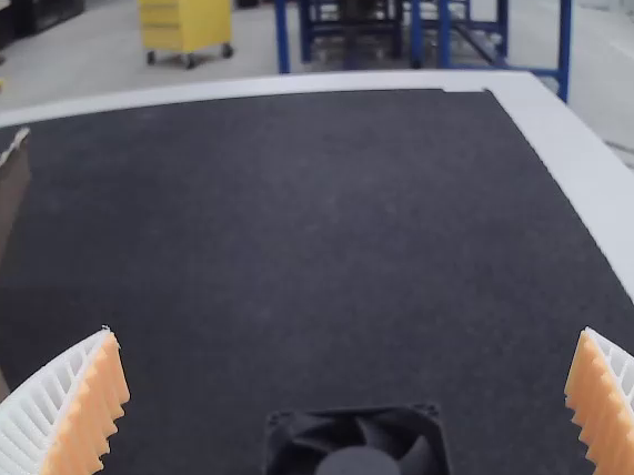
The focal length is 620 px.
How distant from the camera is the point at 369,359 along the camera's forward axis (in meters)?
0.401

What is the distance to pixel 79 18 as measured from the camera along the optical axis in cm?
706.8

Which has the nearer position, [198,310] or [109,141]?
[198,310]

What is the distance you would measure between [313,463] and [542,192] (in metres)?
0.424

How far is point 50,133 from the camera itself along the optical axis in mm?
932

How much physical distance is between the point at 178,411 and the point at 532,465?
0.217 m

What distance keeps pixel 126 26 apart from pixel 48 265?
651.8cm

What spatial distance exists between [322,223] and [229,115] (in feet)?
1.267

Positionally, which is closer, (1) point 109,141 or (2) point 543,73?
(1) point 109,141

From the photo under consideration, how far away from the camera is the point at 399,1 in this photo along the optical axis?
4.113 m

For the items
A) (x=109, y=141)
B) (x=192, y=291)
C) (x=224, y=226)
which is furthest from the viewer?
(x=109, y=141)

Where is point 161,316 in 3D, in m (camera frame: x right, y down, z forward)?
(-0.120, 0.061, 0.456)

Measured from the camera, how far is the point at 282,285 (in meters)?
0.484

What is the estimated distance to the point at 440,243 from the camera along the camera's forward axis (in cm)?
52.7

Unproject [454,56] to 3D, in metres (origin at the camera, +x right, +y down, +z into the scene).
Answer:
(0.941, -1.264, 3.982)

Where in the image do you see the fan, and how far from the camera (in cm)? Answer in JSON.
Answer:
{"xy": [360, 458], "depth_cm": 28.9}

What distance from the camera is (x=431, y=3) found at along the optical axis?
4.636m

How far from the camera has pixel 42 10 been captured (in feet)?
21.442
